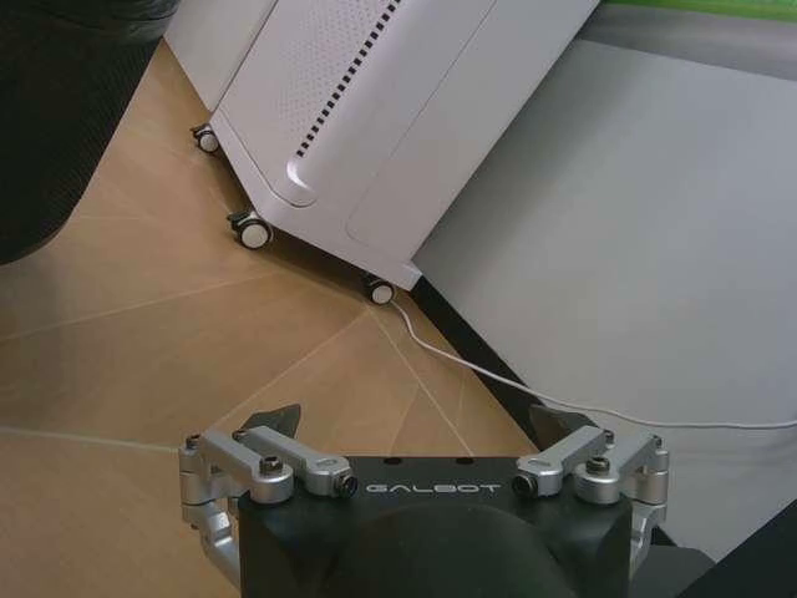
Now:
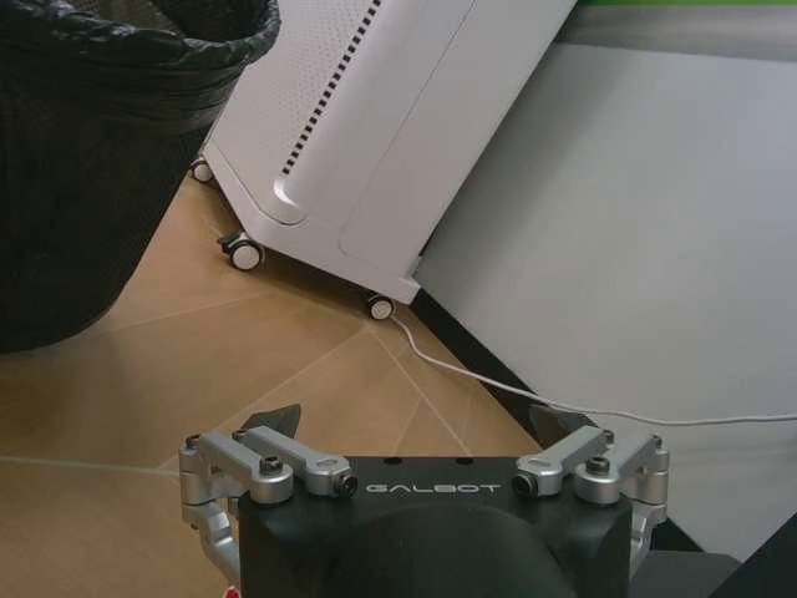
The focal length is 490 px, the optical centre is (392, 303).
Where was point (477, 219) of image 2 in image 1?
[482, 211]
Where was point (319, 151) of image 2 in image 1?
[334, 135]
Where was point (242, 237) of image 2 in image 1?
[251, 215]
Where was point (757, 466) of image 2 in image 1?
[735, 472]
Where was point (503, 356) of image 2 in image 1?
[498, 349]
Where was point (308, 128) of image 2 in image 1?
[324, 112]
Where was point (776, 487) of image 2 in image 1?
[750, 493]
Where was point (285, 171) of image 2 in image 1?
[300, 153]
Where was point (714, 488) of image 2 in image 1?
[692, 490]
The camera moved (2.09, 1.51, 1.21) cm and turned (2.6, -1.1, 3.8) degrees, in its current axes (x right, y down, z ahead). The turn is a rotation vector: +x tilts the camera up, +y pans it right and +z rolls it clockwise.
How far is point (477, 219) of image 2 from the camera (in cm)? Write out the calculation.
Same point in image 1: (482, 211)
Lens distortion: small
With the camera's turn undone = (482, 211) rotated by (-2.6, 1.1, -3.8) degrees = (485, 228)
Parallax in y = 228 - 219 = 9 px, too small to triangulate
Estimated depth ≈ 110.0 cm
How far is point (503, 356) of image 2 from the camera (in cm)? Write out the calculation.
Same point in image 1: (498, 349)
Lens distortion: small
With the camera's turn undone = (498, 349) rotated by (-2.6, 1.1, -3.8) degrees = (512, 364)
Parallax in x = 512 - 503 = 9 px, too small to triangulate
Estimated depth ≈ 93.6 cm
